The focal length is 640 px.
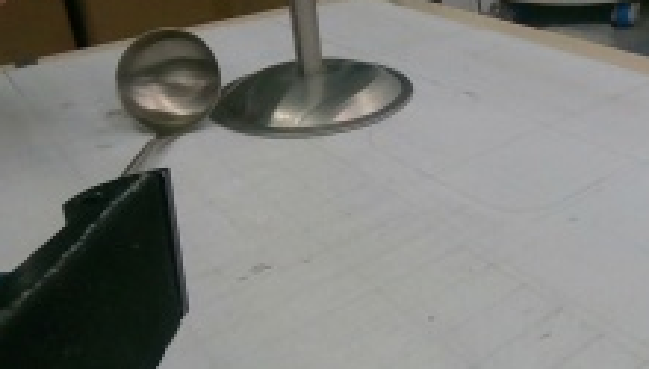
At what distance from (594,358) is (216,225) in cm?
18.9

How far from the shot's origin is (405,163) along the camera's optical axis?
14.40 inches

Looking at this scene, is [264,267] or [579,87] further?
[579,87]

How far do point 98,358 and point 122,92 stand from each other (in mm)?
389

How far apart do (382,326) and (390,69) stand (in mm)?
282

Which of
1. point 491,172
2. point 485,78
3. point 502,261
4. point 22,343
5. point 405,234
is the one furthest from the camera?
point 485,78

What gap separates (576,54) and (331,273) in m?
0.341

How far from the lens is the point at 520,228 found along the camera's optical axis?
29.4cm

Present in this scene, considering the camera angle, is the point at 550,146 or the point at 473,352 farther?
the point at 550,146

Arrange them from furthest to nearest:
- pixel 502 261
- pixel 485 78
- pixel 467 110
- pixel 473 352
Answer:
pixel 485 78, pixel 467 110, pixel 502 261, pixel 473 352

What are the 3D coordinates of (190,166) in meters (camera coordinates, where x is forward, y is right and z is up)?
(0.392, -0.077, 0.011)

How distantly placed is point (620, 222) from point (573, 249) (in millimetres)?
34

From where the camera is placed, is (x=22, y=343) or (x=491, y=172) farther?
(x=491, y=172)

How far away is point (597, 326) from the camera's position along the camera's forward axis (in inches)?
9.13

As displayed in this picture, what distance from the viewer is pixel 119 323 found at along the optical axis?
0.082m

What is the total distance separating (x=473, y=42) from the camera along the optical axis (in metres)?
0.561

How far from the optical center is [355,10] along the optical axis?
697mm

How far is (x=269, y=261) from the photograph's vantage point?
0.295 metres

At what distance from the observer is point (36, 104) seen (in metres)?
0.516

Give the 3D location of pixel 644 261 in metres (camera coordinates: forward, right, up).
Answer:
(0.262, 0.138, -0.033)

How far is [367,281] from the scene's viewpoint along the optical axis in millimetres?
273

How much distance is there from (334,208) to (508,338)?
12.5cm

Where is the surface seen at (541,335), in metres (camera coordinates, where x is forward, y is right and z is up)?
(0.232, 0.081, -0.056)
